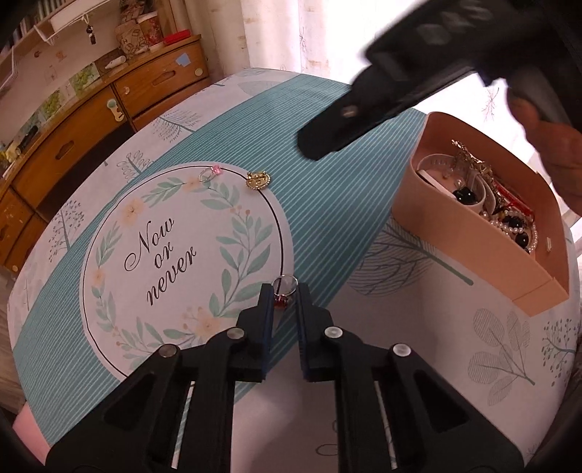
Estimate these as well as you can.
**What's the z-distance of the point at x=177, y=275 from the camera?
(A) 14.1 cm
(B) 6.6 cm
(C) 63.8 cm
(D) 30.0 cm**
A

**What's the z-distance of the point at x=237, y=98 from the camera?
(A) 53.0 cm
(B) 27.1 cm
(C) 13.9 cm**
B

**What's the z-distance of the point at x=344, y=42 from the camera?
(A) 16.7 cm
(B) 65.8 cm
(C) 130.6 cm
(D) 33.1 cm**
D

**What's the z-distance of the point at x=229, y=332 from the camera?
(A) 7.5 cm
(B) 4.6 cm
(C) 2.8 cm**
A

**What's the z-distance of the point at x=194, y=363 from the camera?
(A) 6.2 cm
(B) 3.3 cm**
A

